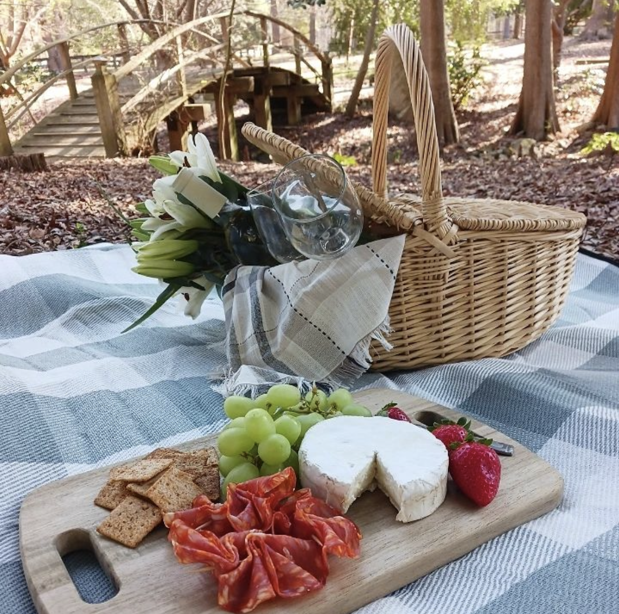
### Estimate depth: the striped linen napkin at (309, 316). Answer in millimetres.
I'd say 1047 mm.

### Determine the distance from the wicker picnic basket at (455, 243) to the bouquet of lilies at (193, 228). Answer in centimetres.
Close to 29.6 cm.

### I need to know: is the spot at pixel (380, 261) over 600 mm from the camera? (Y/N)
Y

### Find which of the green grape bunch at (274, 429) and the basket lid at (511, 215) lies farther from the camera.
The basket lid is the more distant one.

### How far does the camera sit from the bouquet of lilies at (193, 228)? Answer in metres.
Depth: 1.095 m.

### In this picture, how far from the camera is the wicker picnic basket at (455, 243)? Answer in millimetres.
It's about 1045 mm away.

